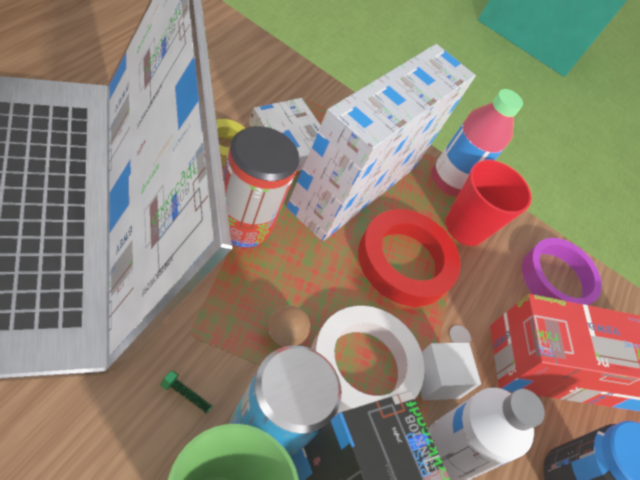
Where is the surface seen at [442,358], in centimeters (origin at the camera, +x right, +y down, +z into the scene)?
(11.9, 11.5, 57.6)

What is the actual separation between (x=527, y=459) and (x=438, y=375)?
133 millimetres

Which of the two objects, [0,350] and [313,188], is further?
[313,188]

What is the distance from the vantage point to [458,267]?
0.670 meters

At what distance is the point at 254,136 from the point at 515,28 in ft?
6.465

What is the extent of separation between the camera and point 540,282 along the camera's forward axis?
700mm

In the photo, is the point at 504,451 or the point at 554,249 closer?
the point at 504,451

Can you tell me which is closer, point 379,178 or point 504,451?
point 504,451

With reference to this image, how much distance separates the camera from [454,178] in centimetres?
74.3

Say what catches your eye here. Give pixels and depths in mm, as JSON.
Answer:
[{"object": "can", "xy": [257, 182], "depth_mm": 538}, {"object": "box", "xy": [376, 139], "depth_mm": 547}]

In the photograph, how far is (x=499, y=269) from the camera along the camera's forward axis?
28.40 inches

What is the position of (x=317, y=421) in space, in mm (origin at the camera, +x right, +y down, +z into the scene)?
(-2, 129, 423)

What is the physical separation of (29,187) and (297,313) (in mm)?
290

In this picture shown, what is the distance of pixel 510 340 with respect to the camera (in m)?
0.624

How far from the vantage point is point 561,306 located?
61.1 cm

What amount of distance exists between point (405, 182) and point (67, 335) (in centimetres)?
43.5

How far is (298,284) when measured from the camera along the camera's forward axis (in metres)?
0.625

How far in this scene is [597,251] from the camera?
5.780 feet
